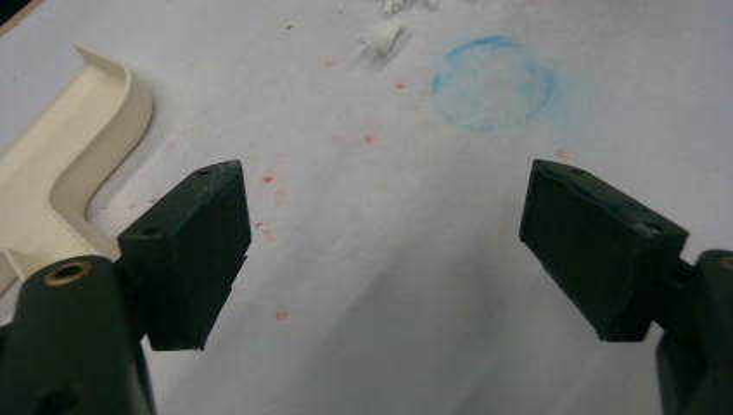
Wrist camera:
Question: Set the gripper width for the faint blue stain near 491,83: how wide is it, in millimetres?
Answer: 45

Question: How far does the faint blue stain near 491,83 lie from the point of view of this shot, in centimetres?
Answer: 14.9

